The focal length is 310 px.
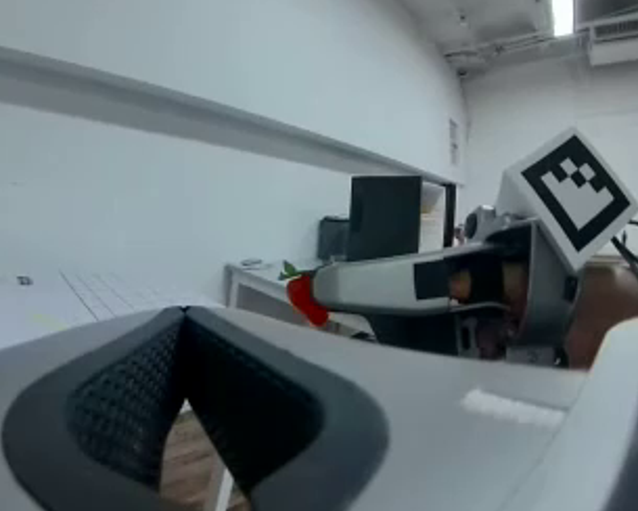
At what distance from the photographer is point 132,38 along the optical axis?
0.78 metres

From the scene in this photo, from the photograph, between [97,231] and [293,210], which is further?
[293,210]

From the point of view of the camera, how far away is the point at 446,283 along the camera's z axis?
0.19m

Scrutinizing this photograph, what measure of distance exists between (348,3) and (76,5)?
196.8 cm

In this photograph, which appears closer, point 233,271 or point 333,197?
point 233,271

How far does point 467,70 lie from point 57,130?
532.2 centimetres

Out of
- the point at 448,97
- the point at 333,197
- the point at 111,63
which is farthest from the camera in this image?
the point at 448,97

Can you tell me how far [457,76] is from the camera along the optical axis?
439.6cm

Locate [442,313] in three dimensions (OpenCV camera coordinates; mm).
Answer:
(69, 33, 193)

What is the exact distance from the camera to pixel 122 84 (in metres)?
0.87

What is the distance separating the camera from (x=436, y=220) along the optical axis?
1.78 metres

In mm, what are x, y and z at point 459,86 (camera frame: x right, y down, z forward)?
(2250, -2304, 4467)

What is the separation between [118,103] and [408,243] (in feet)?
4.37

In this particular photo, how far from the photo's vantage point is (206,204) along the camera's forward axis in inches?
53.11

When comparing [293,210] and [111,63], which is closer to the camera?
[111,63]

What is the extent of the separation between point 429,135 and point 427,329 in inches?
137.13

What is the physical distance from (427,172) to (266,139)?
84.65 inches

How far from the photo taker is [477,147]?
4637 mm

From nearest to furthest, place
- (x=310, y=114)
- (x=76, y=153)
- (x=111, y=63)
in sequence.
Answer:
(x=111, y=63), (x=76, y=153), (x=310, y=114)

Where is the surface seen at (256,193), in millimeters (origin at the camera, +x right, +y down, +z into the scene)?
(-308, -307, 1587)

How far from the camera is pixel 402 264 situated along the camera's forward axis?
18.9 centimetres

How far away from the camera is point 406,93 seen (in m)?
2.75

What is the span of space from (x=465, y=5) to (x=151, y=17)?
364.5 centimetres
